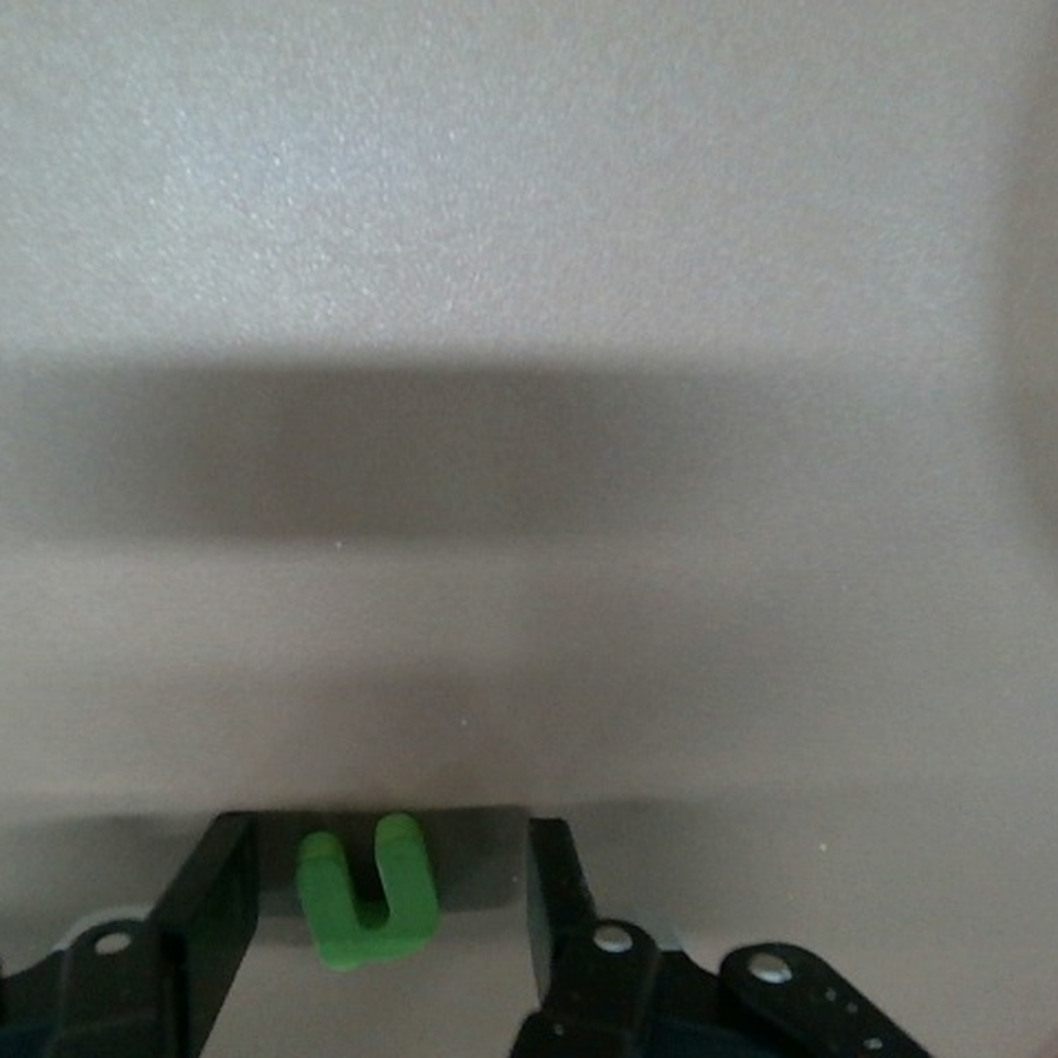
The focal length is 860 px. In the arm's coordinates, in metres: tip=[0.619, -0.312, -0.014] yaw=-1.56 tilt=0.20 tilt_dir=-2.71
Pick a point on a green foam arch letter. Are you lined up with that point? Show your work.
Green foam arch letter: pixel (369, 937)
Spot straight below the gripper: (387, 861)
Gap right in the picture ≈ -0.004 m
Gap up in the picture ≈ -0.002 m
Picture right, in the arm's axes = (cos(yaw), sin(yaw)) = (cos(-1.56), sin(-1.56)) = (0.011, -1.000)
Picture up, in the arm's axes = (-sin(yaw), cos(yaw)) = (1.000, 0.011)
Move = gap right × picture right + gap up × picture up = -0.004 × (0.011, -1.000) + (-0.002) × (1.000, 0.011) = (-0.002, 0.004) m
Goal = tip + move = (0.619, -0.312) + (-0.002, 0.004) = (0.617, -0.308) m
Distance to move = √((-0.002)² + 0.004²) = 0.004 m
Lined up (within 0.02 m)? 0.004 < 0.02, so yes
